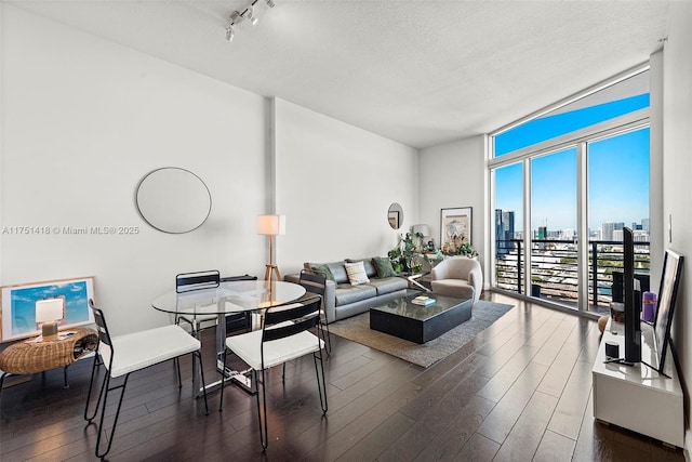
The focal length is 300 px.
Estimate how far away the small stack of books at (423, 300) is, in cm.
405.9
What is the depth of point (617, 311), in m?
2.965
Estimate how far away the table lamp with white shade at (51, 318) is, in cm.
258.8
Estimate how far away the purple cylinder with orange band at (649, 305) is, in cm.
293.6
